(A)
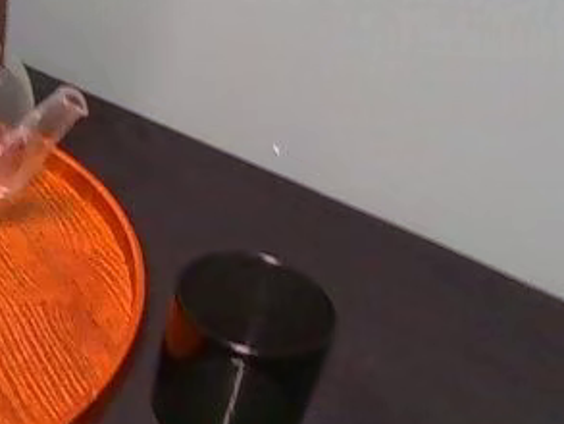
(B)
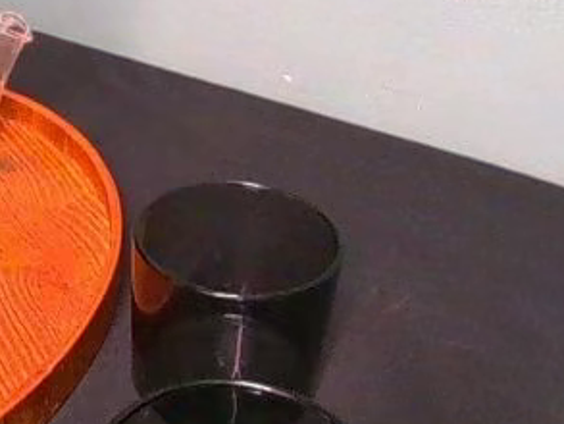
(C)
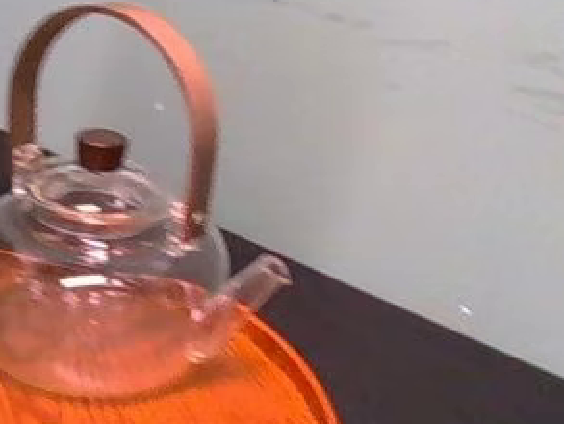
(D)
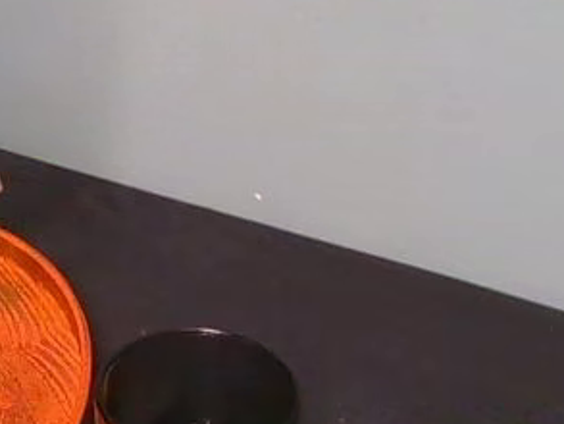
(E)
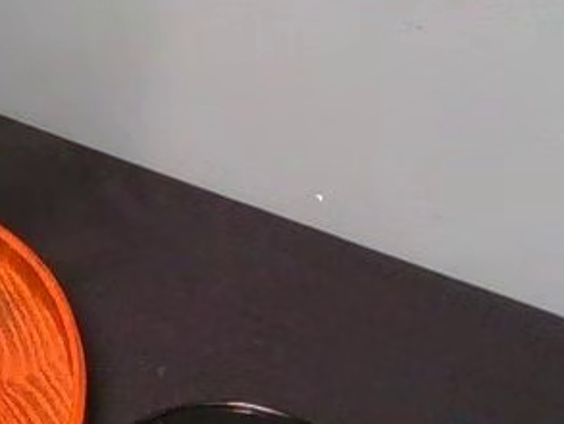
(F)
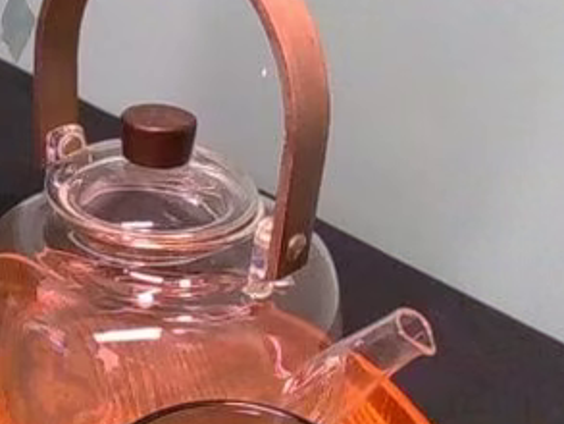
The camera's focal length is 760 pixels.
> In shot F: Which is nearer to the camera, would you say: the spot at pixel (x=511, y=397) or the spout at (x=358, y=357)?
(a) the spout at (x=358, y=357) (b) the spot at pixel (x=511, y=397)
a
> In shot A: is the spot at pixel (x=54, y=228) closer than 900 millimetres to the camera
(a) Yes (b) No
a
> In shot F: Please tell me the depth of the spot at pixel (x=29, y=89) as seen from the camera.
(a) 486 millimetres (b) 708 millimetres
b
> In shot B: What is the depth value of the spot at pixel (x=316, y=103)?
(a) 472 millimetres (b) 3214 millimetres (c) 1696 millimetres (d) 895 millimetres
a
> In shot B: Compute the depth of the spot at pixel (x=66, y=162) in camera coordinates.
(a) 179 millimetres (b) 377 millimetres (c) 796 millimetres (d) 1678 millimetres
b
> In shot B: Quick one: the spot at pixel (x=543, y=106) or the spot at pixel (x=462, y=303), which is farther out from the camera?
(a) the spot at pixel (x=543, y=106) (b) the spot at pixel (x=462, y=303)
a
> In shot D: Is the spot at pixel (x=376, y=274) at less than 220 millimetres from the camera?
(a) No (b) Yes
a
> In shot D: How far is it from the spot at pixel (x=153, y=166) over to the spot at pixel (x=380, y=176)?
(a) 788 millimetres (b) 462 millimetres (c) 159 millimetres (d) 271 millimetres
c
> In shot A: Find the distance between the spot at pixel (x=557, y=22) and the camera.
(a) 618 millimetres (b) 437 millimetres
b
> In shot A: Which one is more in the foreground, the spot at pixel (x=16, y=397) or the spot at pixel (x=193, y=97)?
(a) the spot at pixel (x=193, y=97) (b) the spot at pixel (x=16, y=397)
b
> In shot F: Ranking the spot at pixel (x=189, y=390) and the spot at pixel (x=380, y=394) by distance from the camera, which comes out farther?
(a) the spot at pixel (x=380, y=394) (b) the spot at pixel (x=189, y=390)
a
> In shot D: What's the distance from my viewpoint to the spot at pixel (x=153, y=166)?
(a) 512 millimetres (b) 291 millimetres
a
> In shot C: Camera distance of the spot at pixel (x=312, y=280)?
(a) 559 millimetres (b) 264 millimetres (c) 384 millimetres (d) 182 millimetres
a
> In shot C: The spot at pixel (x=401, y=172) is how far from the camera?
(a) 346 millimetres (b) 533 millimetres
b
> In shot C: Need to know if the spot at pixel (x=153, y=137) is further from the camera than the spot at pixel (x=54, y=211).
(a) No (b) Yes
b
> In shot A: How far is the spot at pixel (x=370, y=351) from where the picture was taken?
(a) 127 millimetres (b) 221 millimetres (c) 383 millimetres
c
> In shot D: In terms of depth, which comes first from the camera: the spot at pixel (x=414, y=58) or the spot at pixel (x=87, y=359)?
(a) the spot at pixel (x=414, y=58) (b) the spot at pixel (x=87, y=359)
b
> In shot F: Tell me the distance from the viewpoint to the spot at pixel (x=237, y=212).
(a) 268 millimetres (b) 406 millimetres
a
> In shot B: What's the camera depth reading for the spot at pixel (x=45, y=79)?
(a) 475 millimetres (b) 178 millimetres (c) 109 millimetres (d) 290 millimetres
a
